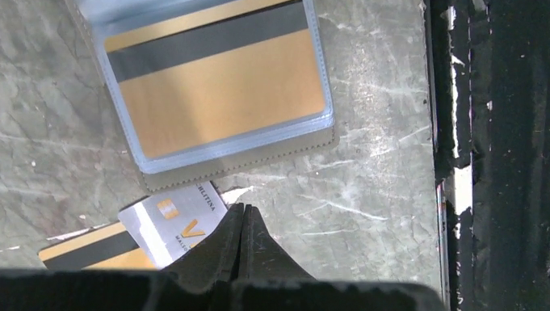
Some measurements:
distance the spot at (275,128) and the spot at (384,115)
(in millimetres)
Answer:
About 61 millimetres.
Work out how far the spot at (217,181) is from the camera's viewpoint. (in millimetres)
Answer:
About 185 millimetres.
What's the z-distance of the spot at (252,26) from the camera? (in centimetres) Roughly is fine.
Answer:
About 15 centimetres.
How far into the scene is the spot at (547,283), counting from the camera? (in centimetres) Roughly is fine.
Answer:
About 23 centimetres.
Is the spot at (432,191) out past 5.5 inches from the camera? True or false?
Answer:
True.
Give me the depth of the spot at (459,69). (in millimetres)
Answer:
About 179 millimetres.
